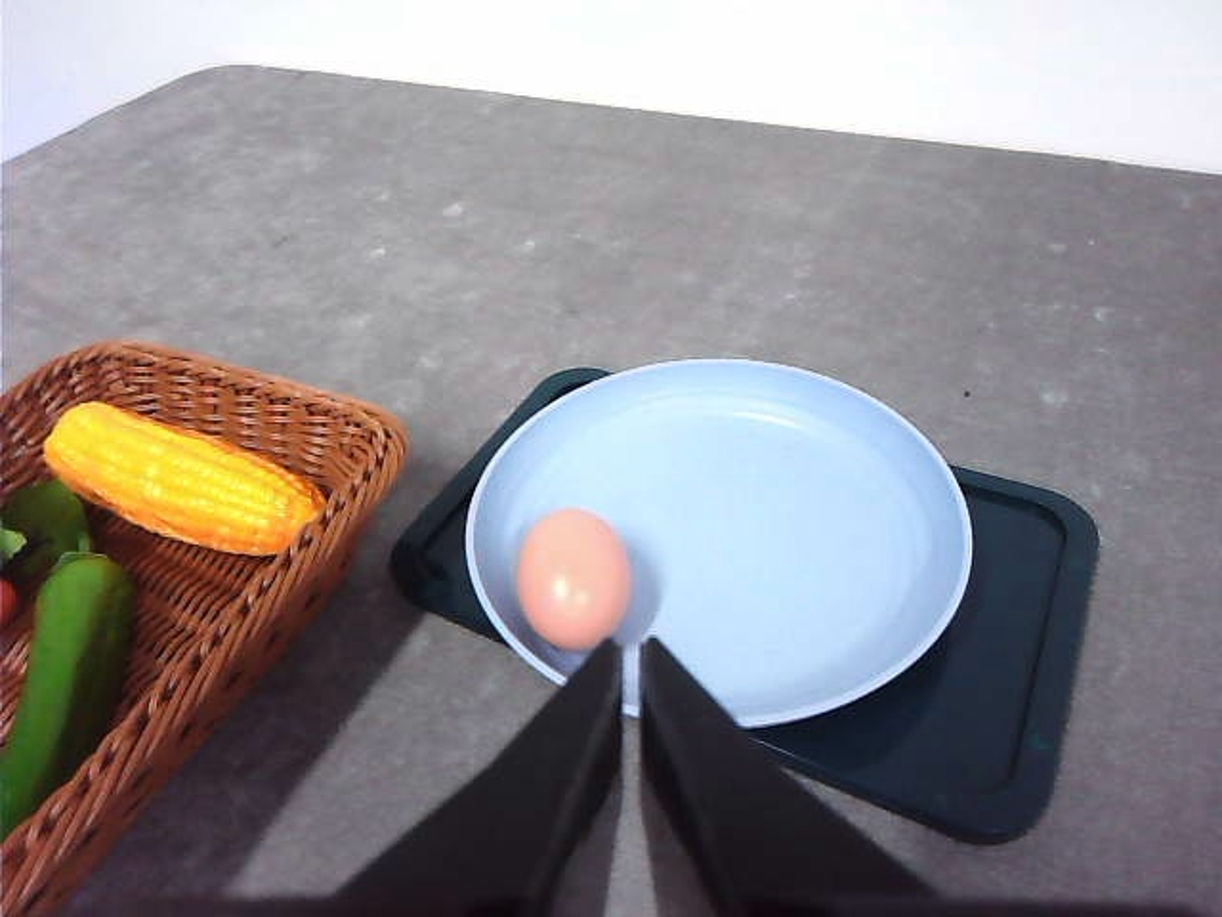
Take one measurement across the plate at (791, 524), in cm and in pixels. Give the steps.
Real span ≈ 19.6 cm
Edges: (479, 480), (963, 591)
Span in pixels = √((963 − 479)² + (591 − 480)²) = 497 px
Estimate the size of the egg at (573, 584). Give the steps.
Real span ≈ 5.2 cm
Edges: (573, 509), (573, 648)
Span in pixels = 648 − 509 = 139 px
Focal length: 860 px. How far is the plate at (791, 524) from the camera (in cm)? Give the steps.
Distance from the camera = focal length × real span ÷ span in pixels = 860 × 19.6 ÷ 497 = 33.9 cm
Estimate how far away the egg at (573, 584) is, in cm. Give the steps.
Distance from the camera = focal length × real span ÷ span in pixels = 860 × 5.2 ÷ 139 = 32.2 cm
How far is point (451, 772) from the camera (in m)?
0.306
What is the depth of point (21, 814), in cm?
26.6
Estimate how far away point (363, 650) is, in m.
0.348
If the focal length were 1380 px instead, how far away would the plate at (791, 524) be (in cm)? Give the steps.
Distance from the camera = focal length × real span ÷ span in pixels = 1380 × 19.6 ÷ 497 = 54.4 cm
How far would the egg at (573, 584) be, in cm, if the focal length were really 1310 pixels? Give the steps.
Distance from the camera = focal length × real span ÷ span in pixels = 1310 × 5.2 ÷ 139 = 49.0 cm
